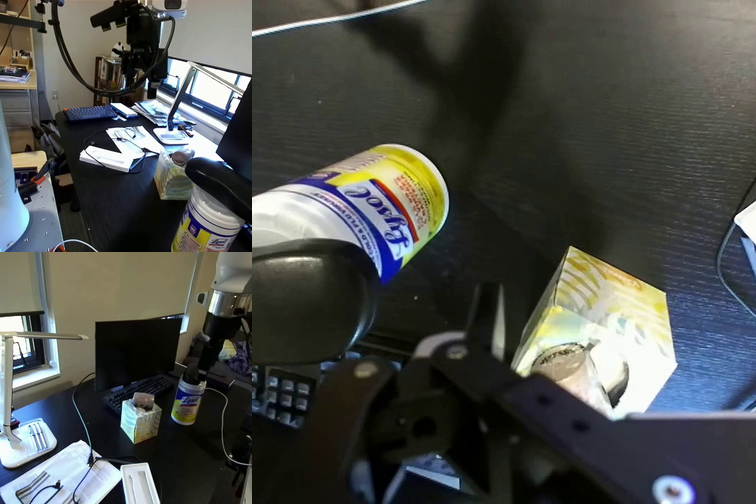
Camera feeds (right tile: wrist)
The z-distance from the camera to the bottle near (386, 203) is 40 cm.
The z-distance from the camera to the spot at pixel (402, 389) is 11 cm.
The z-distance from the camera to the spot at pixel (712, 30) is 42 cm.
The z-distance from the camera to the spot at pixel (669, 76) is 44 cm.
